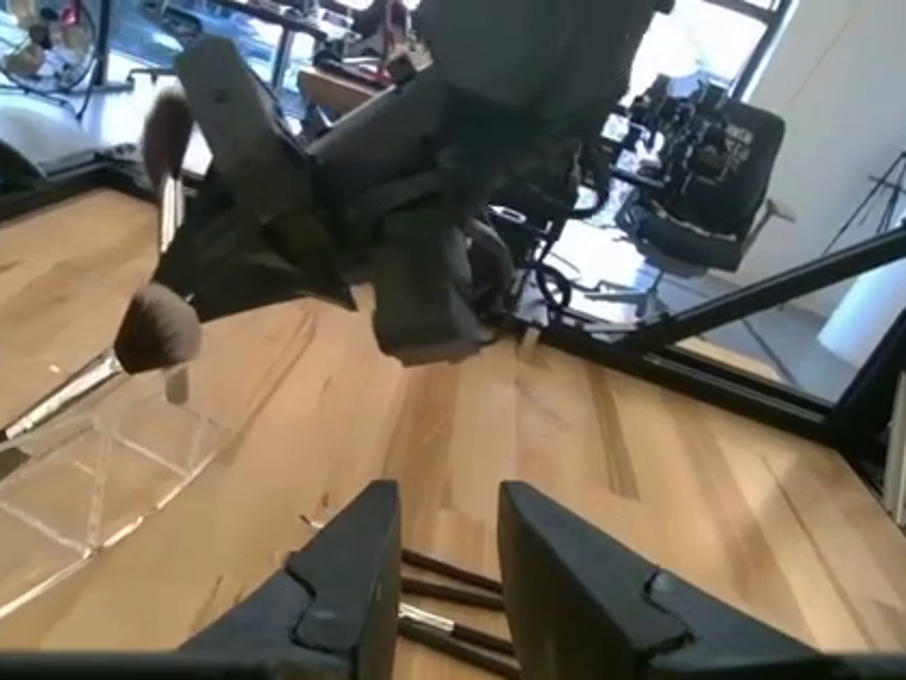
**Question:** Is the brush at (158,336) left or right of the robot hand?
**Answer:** left

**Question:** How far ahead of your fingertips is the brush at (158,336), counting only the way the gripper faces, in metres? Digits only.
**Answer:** 0.144

